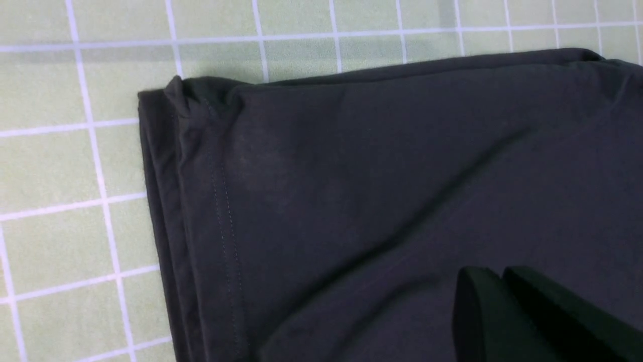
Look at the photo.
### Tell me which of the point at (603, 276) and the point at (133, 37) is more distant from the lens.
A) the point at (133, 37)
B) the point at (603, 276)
B

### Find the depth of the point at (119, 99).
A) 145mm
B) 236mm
B

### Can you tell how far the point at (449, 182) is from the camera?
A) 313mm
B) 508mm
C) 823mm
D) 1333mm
A

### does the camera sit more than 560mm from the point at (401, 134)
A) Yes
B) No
B

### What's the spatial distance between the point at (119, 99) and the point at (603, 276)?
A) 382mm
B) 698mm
A

